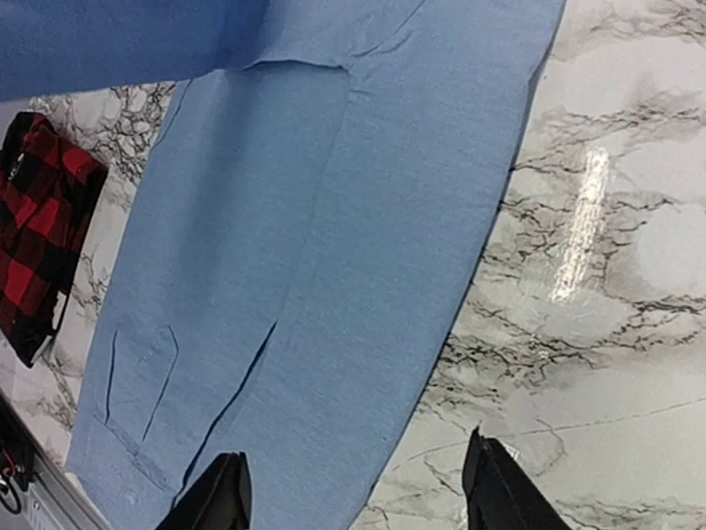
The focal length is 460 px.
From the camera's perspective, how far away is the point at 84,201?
0.360 metres

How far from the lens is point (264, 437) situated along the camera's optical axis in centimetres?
25.4

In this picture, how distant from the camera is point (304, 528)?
0.773 feet

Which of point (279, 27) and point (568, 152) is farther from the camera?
point (279, 27)

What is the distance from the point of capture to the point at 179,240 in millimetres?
310

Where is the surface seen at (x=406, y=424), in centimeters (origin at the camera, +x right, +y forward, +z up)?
(2.7, 22.0, -8.0)

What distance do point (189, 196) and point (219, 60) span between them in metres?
0.098

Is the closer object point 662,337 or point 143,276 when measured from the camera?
point 662,337

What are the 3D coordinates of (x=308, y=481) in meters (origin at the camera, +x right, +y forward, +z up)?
(-0.024, 0.238, -0.122)

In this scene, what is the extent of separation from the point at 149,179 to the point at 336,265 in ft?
0.616

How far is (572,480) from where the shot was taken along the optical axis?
0.605 ft

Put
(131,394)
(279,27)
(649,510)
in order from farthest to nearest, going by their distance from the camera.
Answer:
(131,394) > (279,27) > (649,510)

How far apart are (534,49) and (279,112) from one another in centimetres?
16.1

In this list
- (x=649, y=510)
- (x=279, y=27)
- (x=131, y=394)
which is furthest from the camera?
(x=131, y=394)

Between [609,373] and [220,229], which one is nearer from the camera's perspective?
[609,373]

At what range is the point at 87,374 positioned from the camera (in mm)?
335

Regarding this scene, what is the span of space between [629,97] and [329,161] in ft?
0.551

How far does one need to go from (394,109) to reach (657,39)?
6.06 inches

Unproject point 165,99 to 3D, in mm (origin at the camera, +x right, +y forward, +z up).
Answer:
(-156, 343, 137)

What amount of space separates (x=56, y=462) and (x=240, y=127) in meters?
0.372

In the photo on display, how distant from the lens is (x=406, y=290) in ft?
0.750

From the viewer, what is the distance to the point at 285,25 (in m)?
0.279

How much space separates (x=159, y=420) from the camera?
293mm
